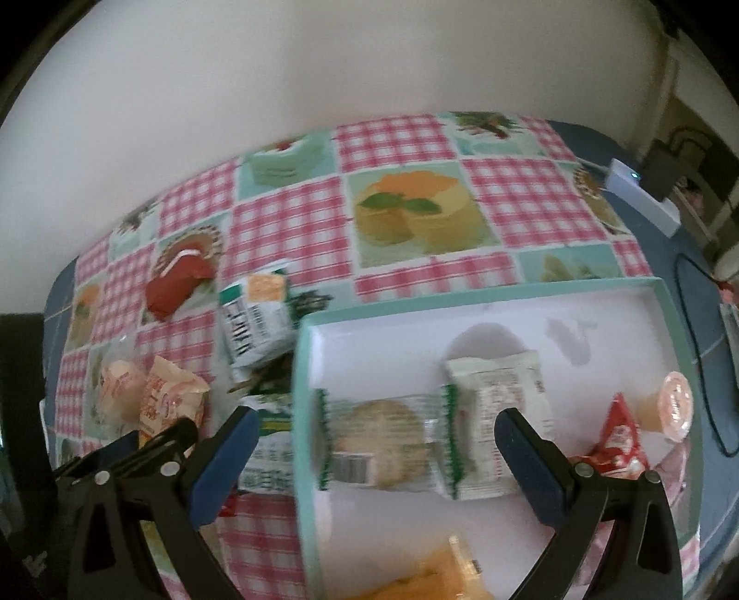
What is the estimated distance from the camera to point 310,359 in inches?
6.72

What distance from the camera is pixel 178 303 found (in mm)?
225

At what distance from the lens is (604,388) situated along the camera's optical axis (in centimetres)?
15.0

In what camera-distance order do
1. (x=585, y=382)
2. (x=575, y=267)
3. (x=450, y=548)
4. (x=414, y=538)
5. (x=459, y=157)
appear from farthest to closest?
(x=459, y=157) > (x=575, y=267) > (x=585, y=382) > (x=414, y=538) > (x=450, y=548)

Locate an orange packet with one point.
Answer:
(430, 579)

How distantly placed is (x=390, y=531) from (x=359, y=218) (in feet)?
0.783

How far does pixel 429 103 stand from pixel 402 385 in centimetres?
35.5

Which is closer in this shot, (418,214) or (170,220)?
(418,214)

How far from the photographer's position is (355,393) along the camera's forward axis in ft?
0.566

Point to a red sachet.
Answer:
(617, 435)

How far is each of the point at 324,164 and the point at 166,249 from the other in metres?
0.211

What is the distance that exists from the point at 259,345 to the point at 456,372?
0.408 feet

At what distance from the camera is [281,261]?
202mm

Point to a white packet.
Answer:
(498, 410)

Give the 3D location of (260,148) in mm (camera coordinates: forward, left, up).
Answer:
(281, 140, 217)

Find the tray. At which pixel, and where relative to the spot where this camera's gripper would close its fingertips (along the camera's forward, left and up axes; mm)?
(485,297), offset (39, -68, 54)

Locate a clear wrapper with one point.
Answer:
(378, 435)

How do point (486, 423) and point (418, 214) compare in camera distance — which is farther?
point (418, 214)

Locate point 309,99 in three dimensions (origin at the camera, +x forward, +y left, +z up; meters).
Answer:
(0.266, 0.081, 0.283)

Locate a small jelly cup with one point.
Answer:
[672, 405]

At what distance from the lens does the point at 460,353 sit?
0.176 meters

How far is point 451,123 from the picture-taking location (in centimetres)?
26.7

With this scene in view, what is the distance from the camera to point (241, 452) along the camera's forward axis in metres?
0.085
